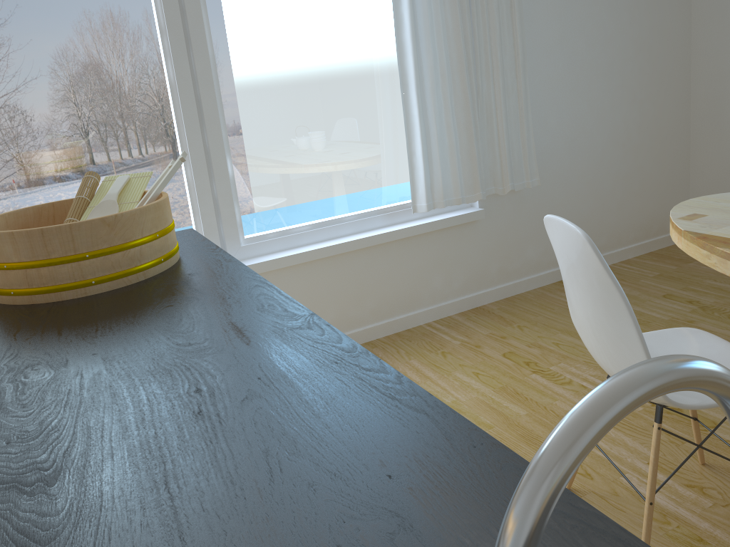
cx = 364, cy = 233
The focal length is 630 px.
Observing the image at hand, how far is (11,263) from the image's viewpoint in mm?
1129

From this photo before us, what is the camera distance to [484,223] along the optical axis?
3.40m

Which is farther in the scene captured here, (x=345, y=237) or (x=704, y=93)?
(x=704, y=93)

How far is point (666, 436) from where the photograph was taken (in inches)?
83.7

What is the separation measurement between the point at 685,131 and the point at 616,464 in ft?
9.00

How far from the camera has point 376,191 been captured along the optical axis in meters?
3.17

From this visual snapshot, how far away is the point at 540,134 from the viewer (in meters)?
3.48

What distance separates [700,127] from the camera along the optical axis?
13.1 feet

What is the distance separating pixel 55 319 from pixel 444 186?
2.27 metres

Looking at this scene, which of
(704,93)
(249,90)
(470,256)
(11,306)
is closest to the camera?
(11,306)

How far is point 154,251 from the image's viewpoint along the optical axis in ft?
4.07

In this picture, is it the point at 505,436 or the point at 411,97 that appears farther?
the point at 411,97

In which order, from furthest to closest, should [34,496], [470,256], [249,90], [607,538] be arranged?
[470,256] → [249,90] → [34,496] → [607,538]

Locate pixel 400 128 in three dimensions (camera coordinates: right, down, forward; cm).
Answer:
(18, -53, 317)

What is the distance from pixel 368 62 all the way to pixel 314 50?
288 mm

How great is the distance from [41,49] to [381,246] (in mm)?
1679

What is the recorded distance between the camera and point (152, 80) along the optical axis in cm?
260

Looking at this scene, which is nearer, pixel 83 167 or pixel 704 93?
pixel 83 167

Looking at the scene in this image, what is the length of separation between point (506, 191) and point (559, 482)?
3.16 m

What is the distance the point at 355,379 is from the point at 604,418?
20.3 inches

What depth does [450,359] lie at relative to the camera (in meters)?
2.87

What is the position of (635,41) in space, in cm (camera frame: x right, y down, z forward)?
(158, -113, 370)

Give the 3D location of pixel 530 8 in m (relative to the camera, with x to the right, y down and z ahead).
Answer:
(0.87, -1.18, 3.31)
